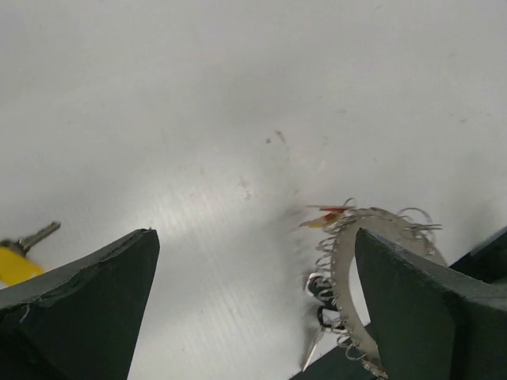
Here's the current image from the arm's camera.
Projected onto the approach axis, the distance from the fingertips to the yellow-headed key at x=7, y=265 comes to 4.0 centimetres.
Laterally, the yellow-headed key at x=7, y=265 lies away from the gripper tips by 18.9 centimetres to the left.
